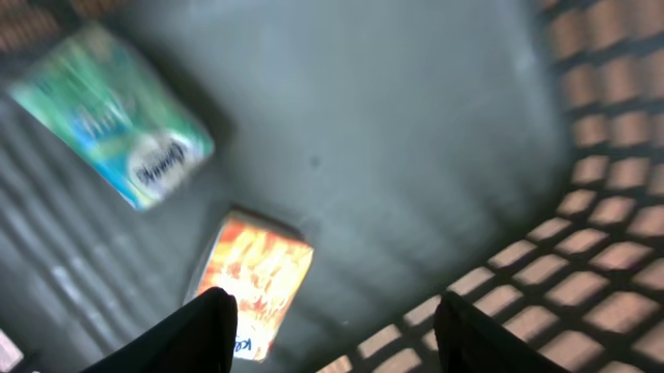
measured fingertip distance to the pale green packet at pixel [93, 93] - 14.2 centimetres
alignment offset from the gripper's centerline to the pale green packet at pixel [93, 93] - left 10.7 centimetres, then up 4.4 centimetres
